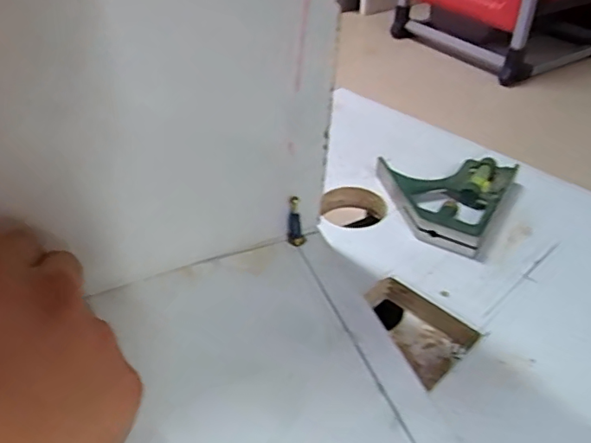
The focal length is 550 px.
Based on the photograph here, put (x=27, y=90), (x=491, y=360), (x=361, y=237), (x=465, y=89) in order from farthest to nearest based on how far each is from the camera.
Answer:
(x=465, y=89)
(x=361, y=237)
(x=491, y=360)
(x=27, y=90)

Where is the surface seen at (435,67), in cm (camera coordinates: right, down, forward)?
(32.7, -35.8, 128.0)

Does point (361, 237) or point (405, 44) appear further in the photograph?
point (405, 44)

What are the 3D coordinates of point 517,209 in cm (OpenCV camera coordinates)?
(15.7, -0.8, 38.9)

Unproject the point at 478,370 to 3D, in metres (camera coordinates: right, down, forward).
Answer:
(0.095, 0.078, 0.287)

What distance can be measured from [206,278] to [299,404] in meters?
0.096

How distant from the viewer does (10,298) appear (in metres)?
0.187

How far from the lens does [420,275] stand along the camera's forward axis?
1.115 ft

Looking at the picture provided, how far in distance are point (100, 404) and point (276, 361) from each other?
0.094 metres

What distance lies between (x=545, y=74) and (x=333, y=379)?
1159 millimetres

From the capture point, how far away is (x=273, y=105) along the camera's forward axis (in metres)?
0.280

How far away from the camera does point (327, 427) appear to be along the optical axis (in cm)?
24.1

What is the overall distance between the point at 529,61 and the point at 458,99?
183mm

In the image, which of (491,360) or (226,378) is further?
(491,360)

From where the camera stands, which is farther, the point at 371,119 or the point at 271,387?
the point at 371,119

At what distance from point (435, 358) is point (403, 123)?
0.784ft

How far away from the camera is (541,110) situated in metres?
1.123

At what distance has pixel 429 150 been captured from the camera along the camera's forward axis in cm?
45.8

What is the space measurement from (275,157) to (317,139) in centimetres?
2.5

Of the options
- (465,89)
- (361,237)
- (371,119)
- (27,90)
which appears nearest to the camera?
(27,90)

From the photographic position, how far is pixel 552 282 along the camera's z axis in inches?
13.29

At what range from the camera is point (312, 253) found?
0.332 meters

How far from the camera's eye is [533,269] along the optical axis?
34.6cm
